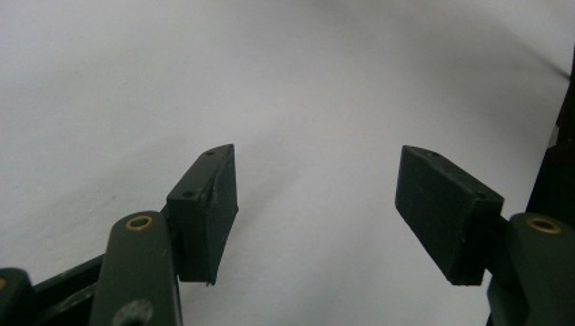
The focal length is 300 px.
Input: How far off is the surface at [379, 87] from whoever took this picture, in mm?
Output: The depth is 208 mm.
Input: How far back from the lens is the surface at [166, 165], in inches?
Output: Maybe 5.6 in.
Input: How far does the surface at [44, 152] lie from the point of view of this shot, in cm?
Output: 12.7 cm from the camera.
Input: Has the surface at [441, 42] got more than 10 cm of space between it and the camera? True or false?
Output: true
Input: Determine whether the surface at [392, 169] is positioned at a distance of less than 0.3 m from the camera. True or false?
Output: true
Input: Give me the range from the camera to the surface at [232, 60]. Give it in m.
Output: Estimated at 0.176 m.
